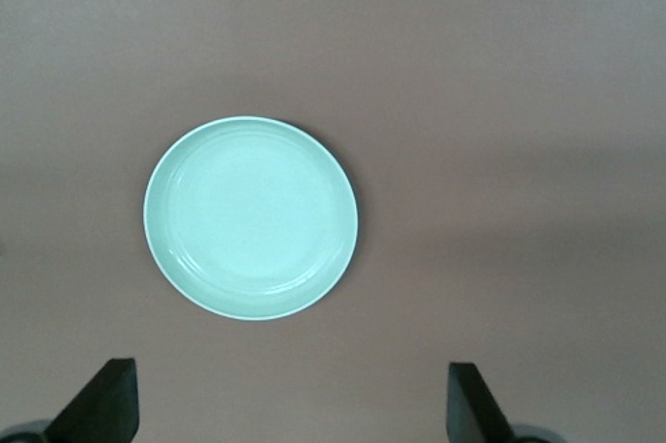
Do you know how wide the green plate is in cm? 20.0cm
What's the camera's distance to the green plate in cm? 50.9cm
